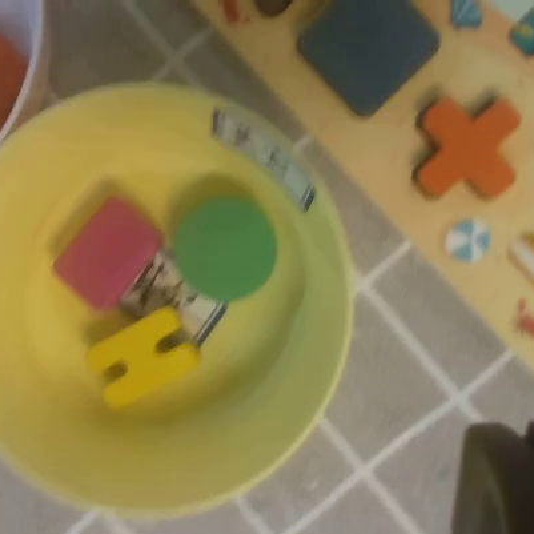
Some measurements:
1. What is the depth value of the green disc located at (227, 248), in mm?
261 millimetres.
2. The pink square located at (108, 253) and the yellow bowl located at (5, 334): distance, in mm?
43 millimetres.
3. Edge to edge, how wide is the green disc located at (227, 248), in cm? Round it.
3 centimetres.
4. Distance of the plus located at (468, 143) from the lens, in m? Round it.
0.25 metres.
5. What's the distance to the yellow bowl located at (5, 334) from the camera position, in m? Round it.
0.26 metres.
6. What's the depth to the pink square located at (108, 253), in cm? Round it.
26 centimetres.
